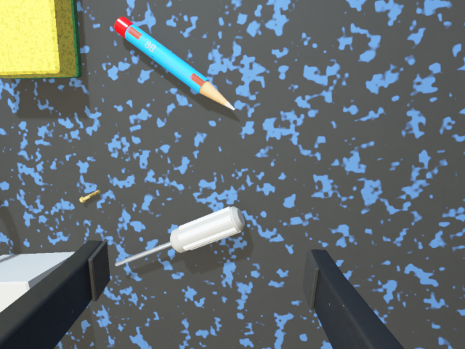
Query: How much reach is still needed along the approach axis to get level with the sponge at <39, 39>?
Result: Approximately 11.9 cm
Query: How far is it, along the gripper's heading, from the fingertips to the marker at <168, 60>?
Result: Approximately 11.4 cm
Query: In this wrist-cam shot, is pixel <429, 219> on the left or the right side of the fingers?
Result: Right
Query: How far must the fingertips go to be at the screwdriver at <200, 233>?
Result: Approximately 9.3 cm
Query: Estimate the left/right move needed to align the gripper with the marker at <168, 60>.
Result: Left by 3.6 cm
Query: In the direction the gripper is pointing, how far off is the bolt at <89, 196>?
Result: Approximately 12.6 cm
